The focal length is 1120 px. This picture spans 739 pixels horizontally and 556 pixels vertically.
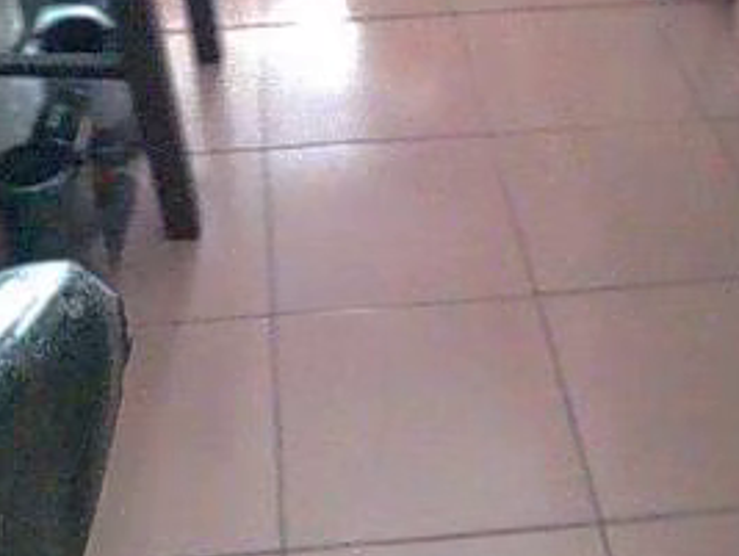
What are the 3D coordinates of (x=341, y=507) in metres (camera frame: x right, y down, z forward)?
(-0.023, 0.200, 0.982)

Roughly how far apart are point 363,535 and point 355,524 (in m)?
0.013

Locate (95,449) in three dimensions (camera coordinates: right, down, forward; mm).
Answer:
(-23, 15, 95)

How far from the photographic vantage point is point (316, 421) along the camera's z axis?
1.045 meters

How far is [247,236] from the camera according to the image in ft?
4.010

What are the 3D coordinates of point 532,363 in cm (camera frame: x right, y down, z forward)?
(15.8, 8.3, 108.3)

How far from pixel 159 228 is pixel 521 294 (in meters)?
0.404

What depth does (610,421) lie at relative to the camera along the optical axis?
103.2cm

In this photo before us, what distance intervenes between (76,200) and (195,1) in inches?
17.92

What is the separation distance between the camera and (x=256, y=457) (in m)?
1.019

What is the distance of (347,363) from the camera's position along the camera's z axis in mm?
1091

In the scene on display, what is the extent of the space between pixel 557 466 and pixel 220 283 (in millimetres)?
400

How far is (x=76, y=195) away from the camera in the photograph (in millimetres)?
1036

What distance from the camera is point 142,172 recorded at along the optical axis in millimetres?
1291

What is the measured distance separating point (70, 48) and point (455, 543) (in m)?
0.687

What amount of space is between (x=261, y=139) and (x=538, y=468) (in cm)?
55.4

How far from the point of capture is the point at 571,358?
42.78 inches

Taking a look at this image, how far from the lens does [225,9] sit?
60.82 inches
